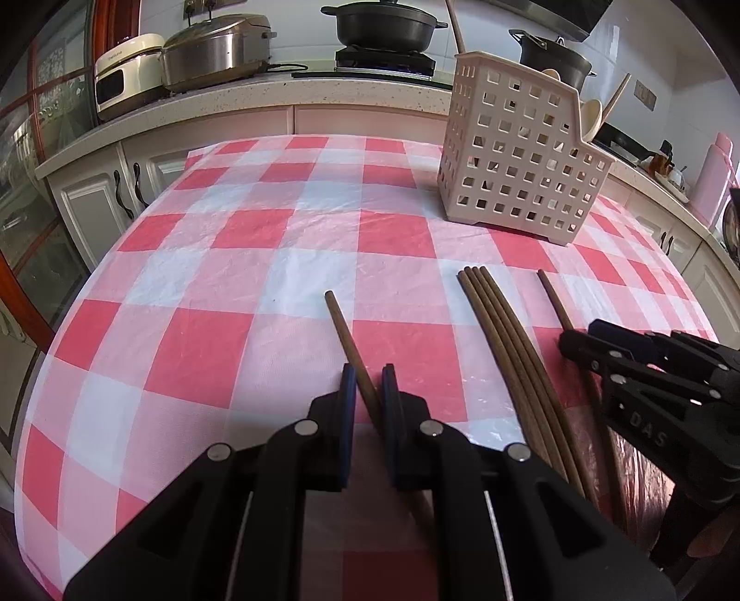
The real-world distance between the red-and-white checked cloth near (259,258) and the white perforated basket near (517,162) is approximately 209 millimeters.
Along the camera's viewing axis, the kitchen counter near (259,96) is 322 millimeters out.
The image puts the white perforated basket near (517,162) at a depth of 183 millimeters.
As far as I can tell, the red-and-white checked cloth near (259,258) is 185 millimeters from the camera.
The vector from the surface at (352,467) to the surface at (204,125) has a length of 520 millimeters.
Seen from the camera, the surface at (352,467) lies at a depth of 105 millimeters.
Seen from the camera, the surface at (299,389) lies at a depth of 127 millimeters.
